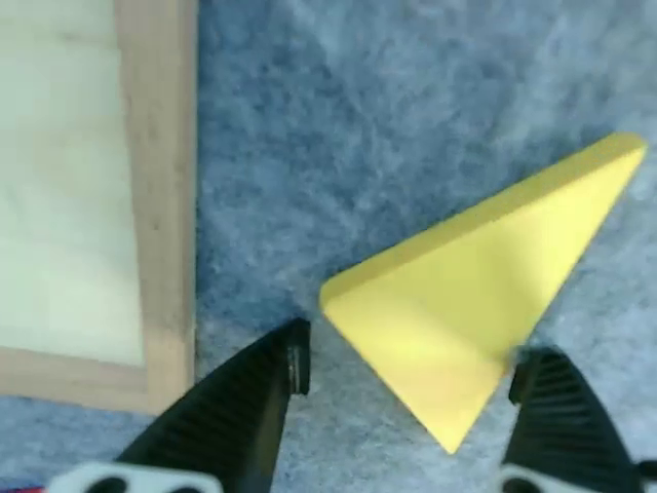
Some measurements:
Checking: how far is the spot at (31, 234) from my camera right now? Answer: About 3.9 in
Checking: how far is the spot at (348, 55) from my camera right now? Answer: About 3.1 in
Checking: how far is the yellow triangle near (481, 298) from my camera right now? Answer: About 4.0 in
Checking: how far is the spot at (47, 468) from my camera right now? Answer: About 6.0 in
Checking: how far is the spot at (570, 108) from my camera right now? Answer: About 3.3 in
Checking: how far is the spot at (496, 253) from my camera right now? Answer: About 3.7 in
